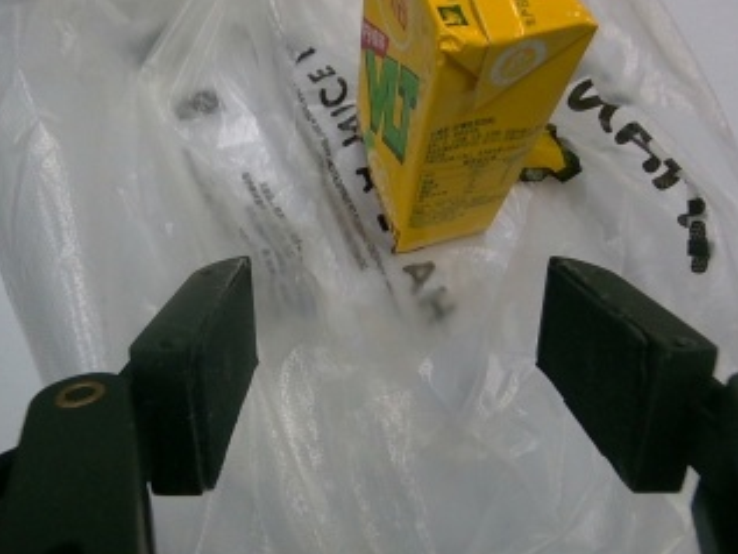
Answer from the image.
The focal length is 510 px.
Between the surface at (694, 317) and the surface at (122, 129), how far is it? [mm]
It comes to 231 mm.

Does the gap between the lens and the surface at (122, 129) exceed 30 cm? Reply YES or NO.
NO

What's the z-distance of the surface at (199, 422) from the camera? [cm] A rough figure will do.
Around 7 cm.

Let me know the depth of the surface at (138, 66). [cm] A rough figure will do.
That's 22 cm.

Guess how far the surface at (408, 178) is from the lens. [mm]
163 mm or so.

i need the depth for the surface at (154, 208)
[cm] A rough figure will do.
Estimated at 20 cm.

